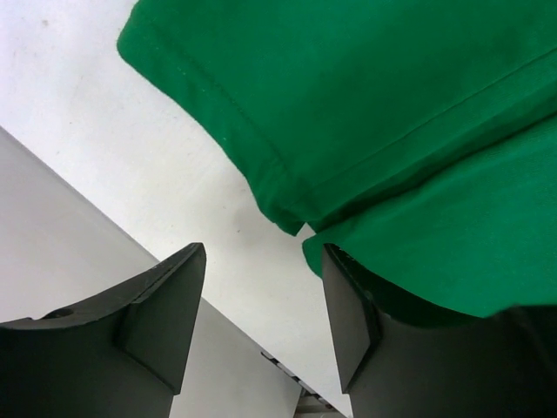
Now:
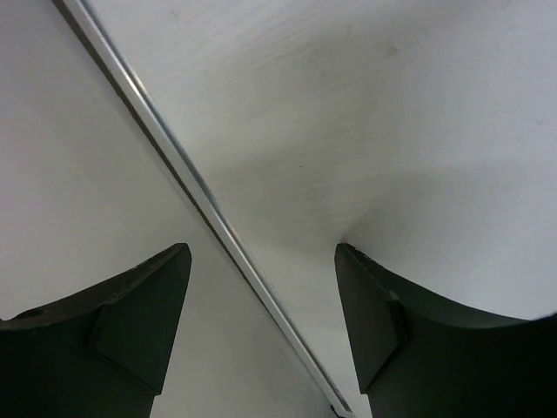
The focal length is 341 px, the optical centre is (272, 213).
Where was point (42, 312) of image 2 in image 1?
on the gripper
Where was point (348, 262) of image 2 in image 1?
on the gripper
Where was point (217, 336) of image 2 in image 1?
hidden
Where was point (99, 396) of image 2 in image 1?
on the gripper
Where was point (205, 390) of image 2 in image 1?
hidden
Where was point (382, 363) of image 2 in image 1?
on the gripper
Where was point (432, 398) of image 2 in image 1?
on the gripper
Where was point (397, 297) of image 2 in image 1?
on the gripper
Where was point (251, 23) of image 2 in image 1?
out of view
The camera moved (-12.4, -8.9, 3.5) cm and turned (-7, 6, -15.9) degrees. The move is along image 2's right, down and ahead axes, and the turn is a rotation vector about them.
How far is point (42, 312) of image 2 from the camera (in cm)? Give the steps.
Same point in image 1: it moves with the camera, so can't triangulate
Depth ≈ 7.6 cm
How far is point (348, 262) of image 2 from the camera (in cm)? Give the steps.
Same point in image 1: it moves with the camera, so can't triangulate
Depth ≈ 12.4 cm
